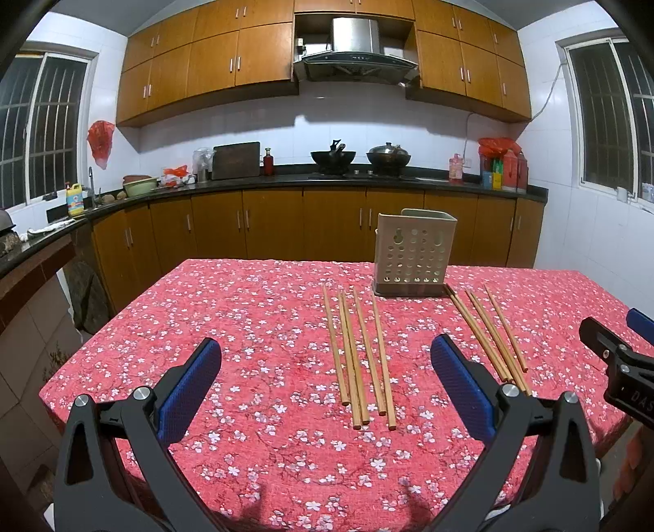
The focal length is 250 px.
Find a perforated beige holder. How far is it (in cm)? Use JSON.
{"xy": [414, 241], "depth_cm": 39.2}
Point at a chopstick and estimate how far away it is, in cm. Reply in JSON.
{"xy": [328, 311], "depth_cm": 37.9}
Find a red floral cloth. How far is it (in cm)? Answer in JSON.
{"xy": [271, 451], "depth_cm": 17.0}
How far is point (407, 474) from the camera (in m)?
0.145
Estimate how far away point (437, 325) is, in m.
0.342
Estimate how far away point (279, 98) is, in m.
1.715
